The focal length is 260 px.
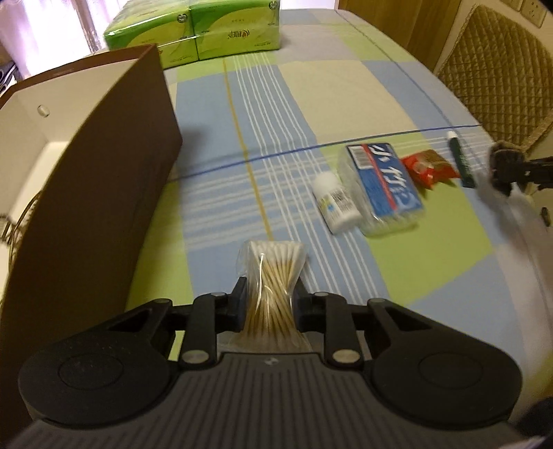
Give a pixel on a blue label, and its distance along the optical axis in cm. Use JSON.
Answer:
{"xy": [384, 188], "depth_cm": 19.5}

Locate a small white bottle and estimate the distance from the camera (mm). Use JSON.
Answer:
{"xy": [333, 202], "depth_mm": 194}

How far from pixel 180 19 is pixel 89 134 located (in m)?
0.273

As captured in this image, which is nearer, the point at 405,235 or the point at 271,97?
the point at 405,235

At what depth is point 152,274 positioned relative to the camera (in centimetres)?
18.9

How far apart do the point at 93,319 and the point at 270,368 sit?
0.140 m

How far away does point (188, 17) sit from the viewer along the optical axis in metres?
0.259

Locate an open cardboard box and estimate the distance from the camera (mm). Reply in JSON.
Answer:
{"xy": [90, 193], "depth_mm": 122}

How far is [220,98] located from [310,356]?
299 mm

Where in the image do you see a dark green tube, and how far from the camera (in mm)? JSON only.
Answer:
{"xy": [459, 159], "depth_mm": 244}

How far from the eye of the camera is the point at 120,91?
5.05 inches

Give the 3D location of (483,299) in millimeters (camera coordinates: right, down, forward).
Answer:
(203, 75, 178)

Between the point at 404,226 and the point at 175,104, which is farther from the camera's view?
the point at 175,104

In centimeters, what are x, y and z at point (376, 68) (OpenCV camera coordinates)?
(16.7, -24.7, 33.9)

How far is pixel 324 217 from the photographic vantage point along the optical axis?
0.204 m

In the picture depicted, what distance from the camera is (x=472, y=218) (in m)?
0.219

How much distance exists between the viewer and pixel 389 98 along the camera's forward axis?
301mm

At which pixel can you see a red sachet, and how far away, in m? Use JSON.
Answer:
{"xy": [429, 168], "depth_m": 0.213}

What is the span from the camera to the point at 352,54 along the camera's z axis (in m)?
0.355

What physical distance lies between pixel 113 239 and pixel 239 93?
230 millimetres

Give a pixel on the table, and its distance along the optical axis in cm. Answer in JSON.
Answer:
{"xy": [345, 86], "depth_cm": 30.6}

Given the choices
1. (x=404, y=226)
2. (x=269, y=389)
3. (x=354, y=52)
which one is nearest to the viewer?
(x=269, y=389)

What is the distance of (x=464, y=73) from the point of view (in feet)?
1.837
